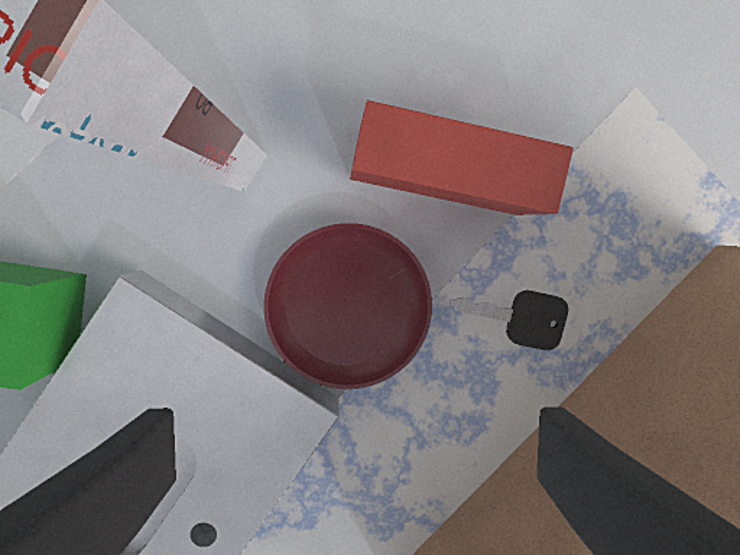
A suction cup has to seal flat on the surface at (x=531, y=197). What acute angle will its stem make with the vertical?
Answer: 0°
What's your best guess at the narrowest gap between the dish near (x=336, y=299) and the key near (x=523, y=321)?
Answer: 1.4 cm
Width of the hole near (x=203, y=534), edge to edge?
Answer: 1.2 cm
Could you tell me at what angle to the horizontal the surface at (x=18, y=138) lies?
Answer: 0°
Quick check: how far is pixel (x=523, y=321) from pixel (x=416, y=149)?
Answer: 10.4 cm
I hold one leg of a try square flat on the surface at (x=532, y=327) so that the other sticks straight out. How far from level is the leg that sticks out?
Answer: 90°
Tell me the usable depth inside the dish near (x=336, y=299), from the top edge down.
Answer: 1.0 cm
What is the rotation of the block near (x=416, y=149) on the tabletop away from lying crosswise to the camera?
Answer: 12°
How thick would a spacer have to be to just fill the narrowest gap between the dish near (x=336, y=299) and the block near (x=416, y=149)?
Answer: 1.9 cm
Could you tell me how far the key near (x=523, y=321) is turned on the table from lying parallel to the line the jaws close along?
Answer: 12°
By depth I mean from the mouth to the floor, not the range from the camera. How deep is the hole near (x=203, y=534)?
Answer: 1.2 cm
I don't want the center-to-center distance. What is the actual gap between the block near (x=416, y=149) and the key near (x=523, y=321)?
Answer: 3.7 cm
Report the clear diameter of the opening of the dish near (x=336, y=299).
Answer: 7.2 cm
